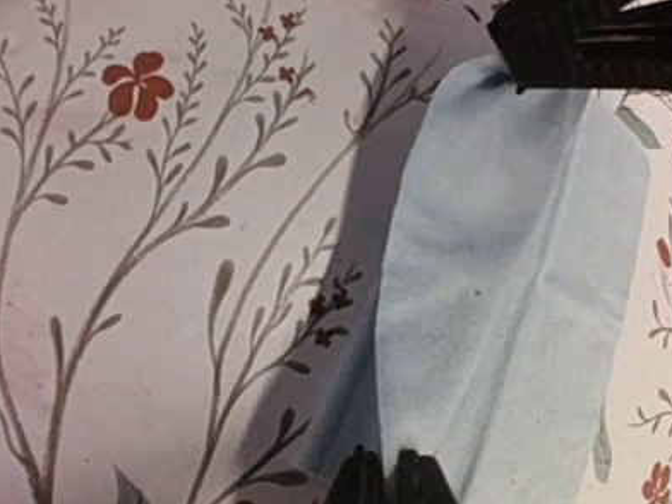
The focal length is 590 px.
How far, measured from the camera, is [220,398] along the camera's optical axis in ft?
0.341

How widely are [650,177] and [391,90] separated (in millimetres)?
106

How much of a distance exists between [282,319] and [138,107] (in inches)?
1.91

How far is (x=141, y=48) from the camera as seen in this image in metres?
0.105

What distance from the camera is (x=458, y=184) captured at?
0.439ft

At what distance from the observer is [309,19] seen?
0.406 ft

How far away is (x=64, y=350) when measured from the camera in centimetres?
9.2

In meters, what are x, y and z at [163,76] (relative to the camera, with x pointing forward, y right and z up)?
(0.107, -0.034, 0.033)

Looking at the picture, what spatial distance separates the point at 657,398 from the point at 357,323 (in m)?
0.112

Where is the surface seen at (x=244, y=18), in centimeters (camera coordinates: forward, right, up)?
(11.6, -2.0, 4.9)

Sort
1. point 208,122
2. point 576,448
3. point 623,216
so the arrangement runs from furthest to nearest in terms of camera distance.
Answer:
point 623,216 → point 576,448 → point 208,122

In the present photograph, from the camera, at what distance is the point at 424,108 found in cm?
13.5

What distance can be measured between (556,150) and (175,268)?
0.107 meters

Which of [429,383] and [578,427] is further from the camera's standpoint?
[578,427]

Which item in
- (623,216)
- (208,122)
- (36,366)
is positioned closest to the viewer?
(36,366)

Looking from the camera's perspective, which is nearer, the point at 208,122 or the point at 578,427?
the point at 208,122

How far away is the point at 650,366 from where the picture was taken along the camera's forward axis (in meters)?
0.163

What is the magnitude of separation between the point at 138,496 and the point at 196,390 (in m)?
0.022

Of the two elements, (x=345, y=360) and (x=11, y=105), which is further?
(x=345, y=360)

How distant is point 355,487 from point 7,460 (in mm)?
58

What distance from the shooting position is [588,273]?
154mm

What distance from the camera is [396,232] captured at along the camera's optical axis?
0.410ft

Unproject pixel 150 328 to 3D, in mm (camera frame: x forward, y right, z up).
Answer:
(100, -33, -14)
